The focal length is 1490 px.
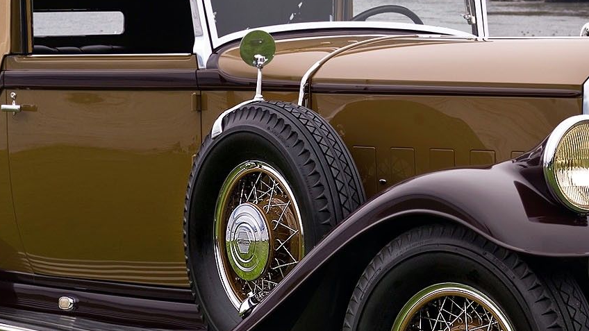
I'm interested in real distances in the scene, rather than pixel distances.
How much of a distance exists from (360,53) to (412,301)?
1.36 metres

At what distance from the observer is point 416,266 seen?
4.66 m

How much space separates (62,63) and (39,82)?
16 centimetres

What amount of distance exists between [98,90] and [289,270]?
1333 mm

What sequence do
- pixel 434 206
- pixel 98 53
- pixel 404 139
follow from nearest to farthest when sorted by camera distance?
pixel 434 206, pixel 404 139, pixel 98 53

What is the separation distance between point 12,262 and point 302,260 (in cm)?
235

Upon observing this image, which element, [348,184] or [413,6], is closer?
[348,184]

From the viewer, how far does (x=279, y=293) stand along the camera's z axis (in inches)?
200

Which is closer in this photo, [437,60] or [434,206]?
[434,206]

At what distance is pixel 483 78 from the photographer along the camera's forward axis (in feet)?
17.0

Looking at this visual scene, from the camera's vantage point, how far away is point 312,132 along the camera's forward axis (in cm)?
524

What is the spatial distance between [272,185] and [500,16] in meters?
68.7

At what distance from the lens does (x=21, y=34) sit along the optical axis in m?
6.86

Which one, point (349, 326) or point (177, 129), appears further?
point (177, 129)

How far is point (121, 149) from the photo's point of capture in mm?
6294

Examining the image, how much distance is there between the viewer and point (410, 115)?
17.7ft

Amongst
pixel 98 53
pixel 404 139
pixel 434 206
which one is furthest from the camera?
pixel 98 53

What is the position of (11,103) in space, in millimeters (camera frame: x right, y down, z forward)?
(-1267, -281, 6779)

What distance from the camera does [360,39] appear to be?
20.4ft

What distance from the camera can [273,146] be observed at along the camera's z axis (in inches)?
208

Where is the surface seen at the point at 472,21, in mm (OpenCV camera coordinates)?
(828, -673, 6895)

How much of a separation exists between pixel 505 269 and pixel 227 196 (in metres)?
1.54

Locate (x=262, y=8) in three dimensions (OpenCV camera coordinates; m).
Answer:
(-0.13, -0.66, 6.32)
